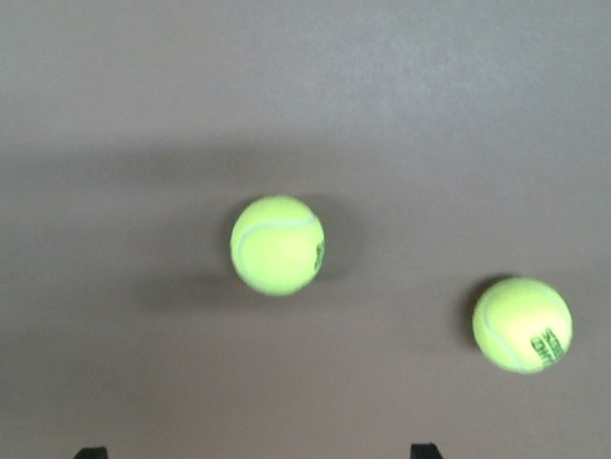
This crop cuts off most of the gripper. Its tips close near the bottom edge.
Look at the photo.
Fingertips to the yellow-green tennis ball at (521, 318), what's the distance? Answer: Around 25.2 centimetres to the yellow-green tennis ball at (521, 318).
